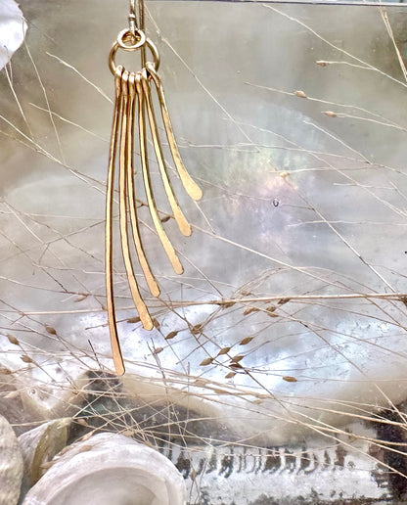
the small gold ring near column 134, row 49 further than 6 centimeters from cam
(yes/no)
Yes.
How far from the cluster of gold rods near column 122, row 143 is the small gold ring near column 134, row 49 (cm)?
~1.5 centimeters.
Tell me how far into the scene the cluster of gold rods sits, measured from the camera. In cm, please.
~14.1 centimeters.
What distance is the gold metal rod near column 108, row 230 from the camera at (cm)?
~14.3 centimeters.
